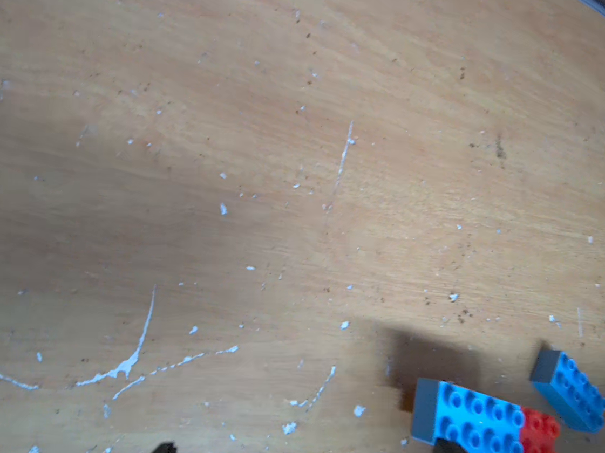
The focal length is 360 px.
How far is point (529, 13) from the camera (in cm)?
42.4
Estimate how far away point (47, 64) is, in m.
0.20
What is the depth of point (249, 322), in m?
0.22
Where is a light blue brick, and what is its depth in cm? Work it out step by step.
Position in the image: (458, 414)
Endpoints: (414, 406), (519, 435)
Apparent size = √((519 − 414)² + (435 − 406)²) = 109 px
Actual size ≈ 6.8 cm
Distance from the camera = focal length × actual size ÷ apparent size = 360 × 6.8 ÷ 109 = 22.5 cm
